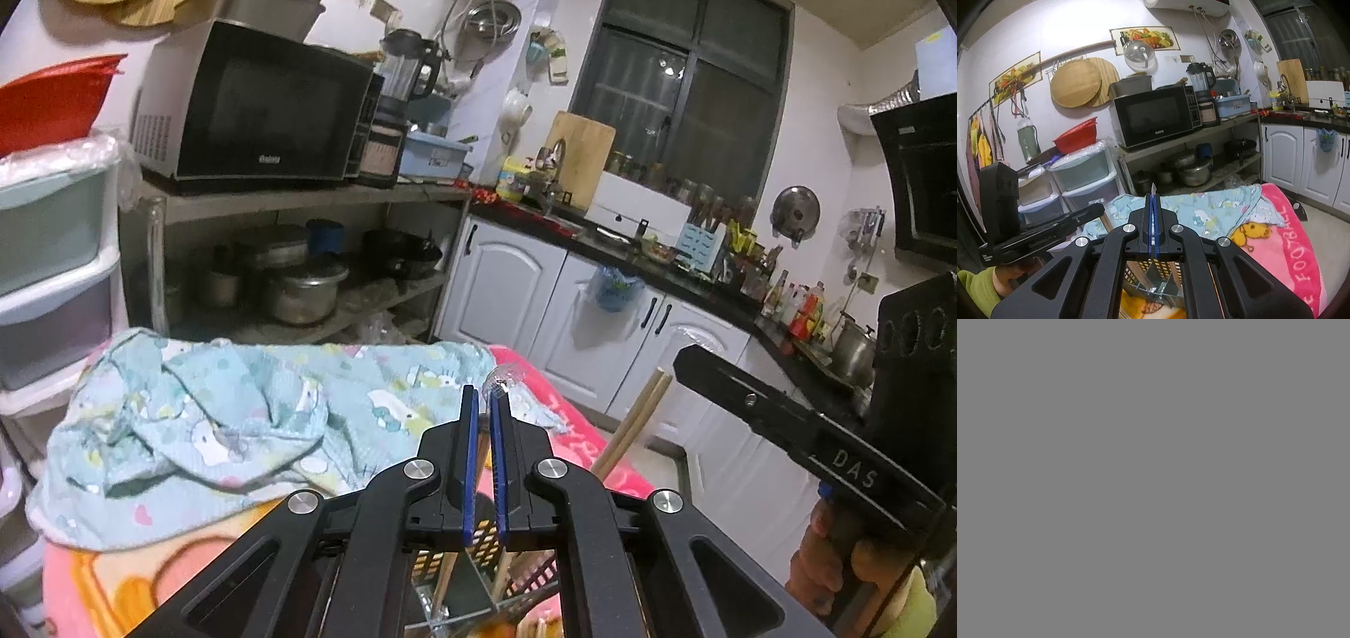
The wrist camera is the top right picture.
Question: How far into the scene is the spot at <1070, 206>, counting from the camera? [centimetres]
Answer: 77.0 centimetres.

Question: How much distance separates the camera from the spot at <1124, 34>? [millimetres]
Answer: 892 millimetres.

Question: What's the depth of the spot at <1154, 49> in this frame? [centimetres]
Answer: 100.2 centimetres.

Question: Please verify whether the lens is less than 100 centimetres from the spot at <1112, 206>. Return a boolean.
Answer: True

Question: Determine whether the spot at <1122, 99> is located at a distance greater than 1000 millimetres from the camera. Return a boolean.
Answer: False

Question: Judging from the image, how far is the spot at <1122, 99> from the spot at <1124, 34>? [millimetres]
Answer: 777 millimetres.

